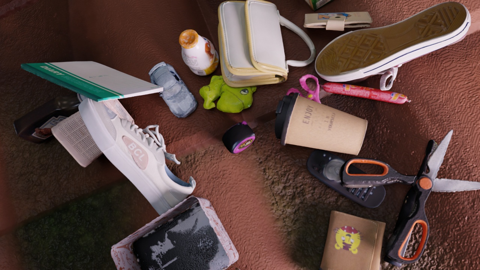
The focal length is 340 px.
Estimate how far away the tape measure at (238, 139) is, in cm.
61.6
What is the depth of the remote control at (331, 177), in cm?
58.0
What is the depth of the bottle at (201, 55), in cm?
64.1
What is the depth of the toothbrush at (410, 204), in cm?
55.3
